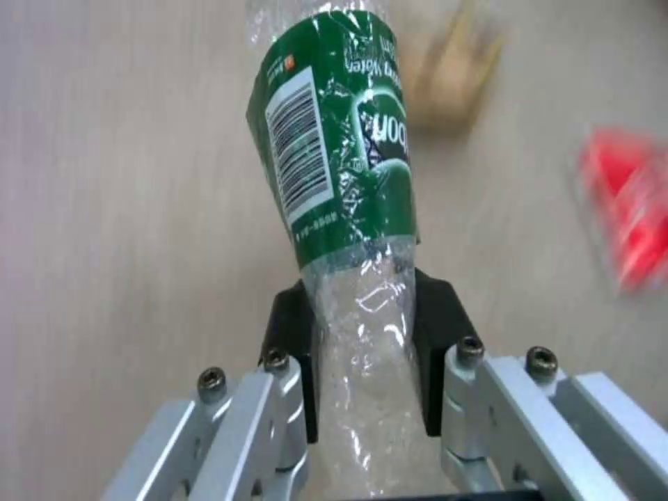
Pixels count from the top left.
Ranking pixel (105,431) and the green label at (340,160) by depth, the farther comes out as pixel (105,431).
Ranking pixel (36,73) and pixel (617,135) by depth, the farther comes out as pixel (617,135).
Ranking pixel (106,218) and pixel (53,398) by depth, the farther comes out as pixel (106,218).
Ranking pixel (507,232) and pixel (168,362) by depth, the farther comes out as pixel (507,232).
Straight-line distance, pixel (106,218) to pixel (36,73): 10.0 centimeters.
Going straight from the green label at (340,160) to pixel (507,232) covers 30.1 centimeters.
As the crow flies, pixel (617,135) to pixel (168,362) is 65.6 centimeters.
